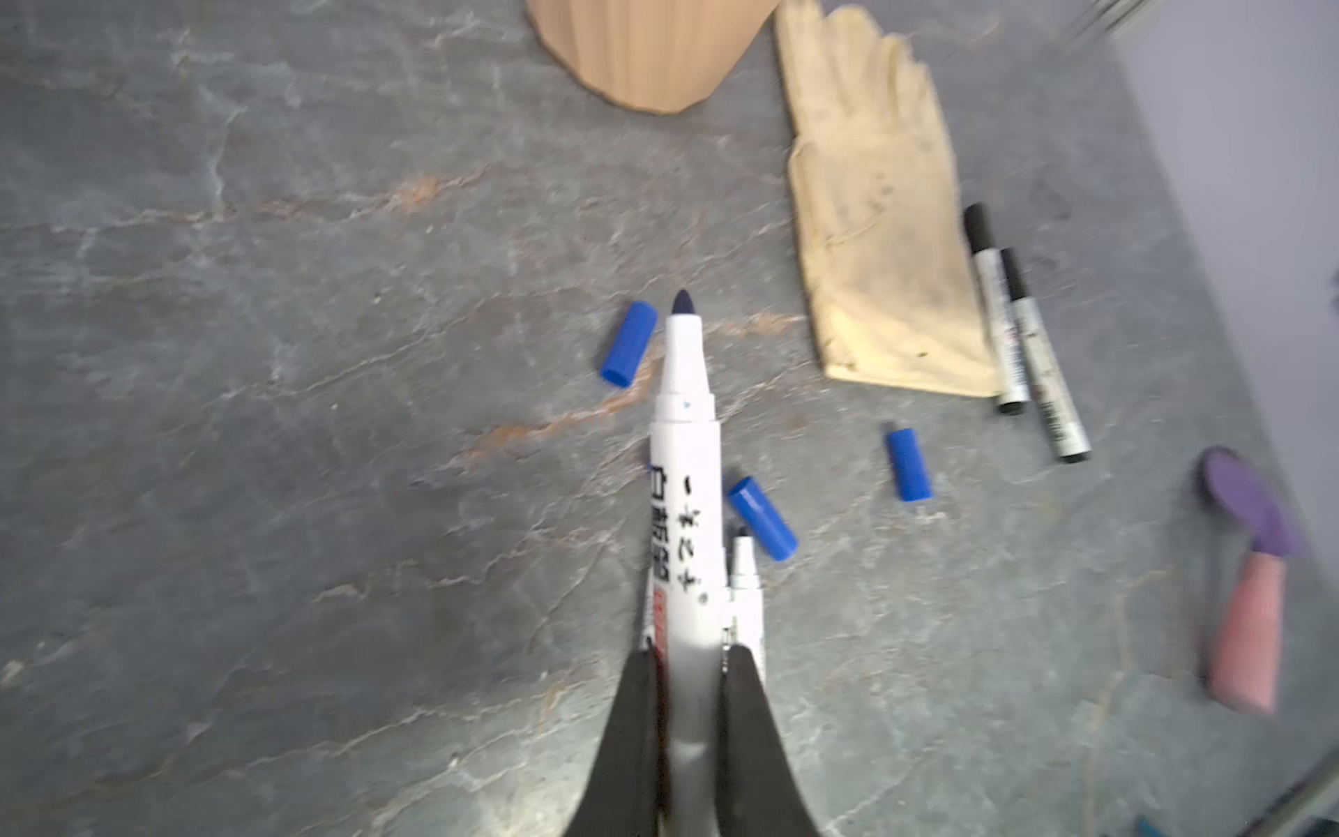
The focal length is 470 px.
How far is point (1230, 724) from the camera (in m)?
0.301
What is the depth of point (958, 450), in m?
0.269
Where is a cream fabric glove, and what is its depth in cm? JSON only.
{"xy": [899, 326], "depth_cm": 26.7}
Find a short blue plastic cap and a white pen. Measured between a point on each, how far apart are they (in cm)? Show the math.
Short blue plastic cap: at (909, 466), depth ≈ 23.9 cm
White pen: at (685, 428), depth ≈ 8.7 cm
Gap across the image ≈ 11.7 cm
Depth gap = 23.9 - 8.7 = 15.2 cm
Total distance = √(gap across the image² + depth gap²) = √(11.7² + 15.2²) = 19.2 cm
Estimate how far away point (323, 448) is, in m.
0.156
